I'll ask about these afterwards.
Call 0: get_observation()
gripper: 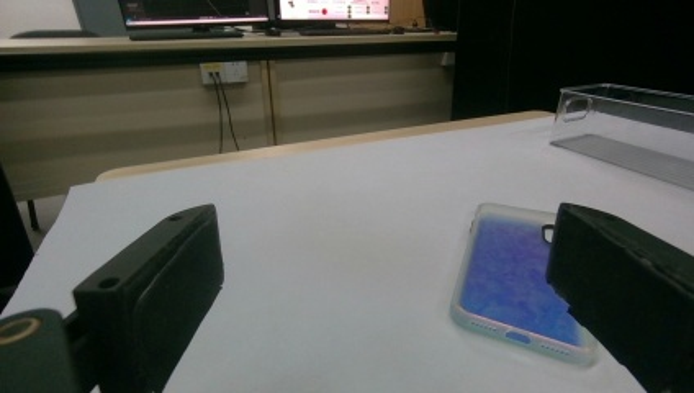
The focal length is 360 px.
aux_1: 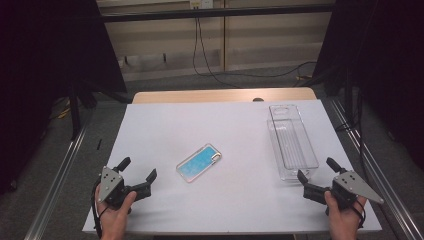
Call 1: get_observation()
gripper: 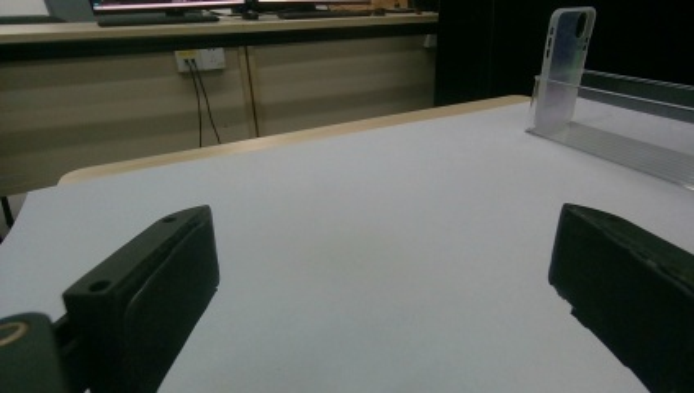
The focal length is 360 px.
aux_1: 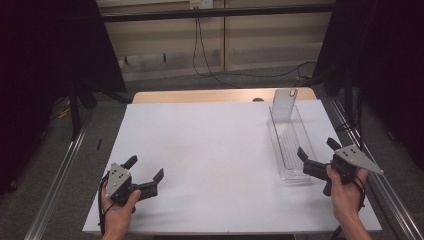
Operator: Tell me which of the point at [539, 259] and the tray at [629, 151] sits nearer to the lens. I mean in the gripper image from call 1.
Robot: the point at [539, 259]
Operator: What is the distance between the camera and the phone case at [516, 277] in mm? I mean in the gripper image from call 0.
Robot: 241 millimetres
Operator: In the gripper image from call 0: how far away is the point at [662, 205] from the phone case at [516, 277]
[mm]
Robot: 210 millimetres
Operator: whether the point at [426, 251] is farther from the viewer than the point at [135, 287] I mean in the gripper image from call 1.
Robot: yep
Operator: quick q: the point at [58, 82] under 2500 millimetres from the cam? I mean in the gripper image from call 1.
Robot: yep
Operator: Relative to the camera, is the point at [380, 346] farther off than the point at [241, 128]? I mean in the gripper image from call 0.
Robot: nope
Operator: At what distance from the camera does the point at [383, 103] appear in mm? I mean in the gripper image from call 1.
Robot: 1821 millimetres
